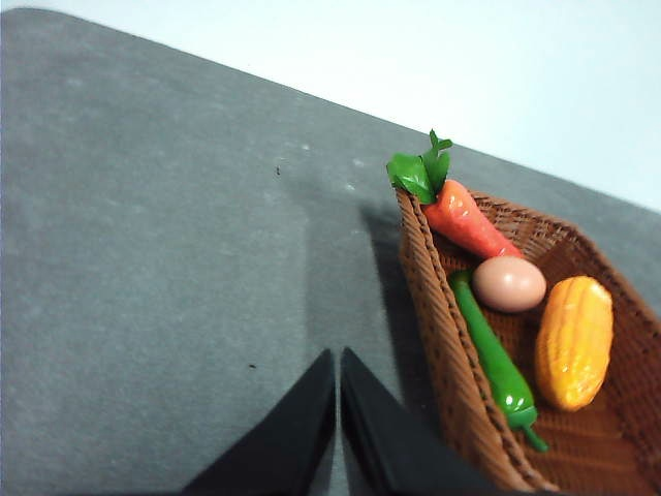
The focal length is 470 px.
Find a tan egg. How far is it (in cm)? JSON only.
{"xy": [508, 283], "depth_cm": 35.8}
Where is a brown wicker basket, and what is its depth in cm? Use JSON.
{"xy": [604, 452], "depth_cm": 29.5}
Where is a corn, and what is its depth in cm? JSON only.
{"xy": [574, 338], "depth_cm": 30.4}
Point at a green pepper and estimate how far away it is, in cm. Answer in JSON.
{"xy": [510, 392], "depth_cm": 26.2}
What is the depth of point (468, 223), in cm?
38.2
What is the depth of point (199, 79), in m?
0.604
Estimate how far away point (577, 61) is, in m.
0.722
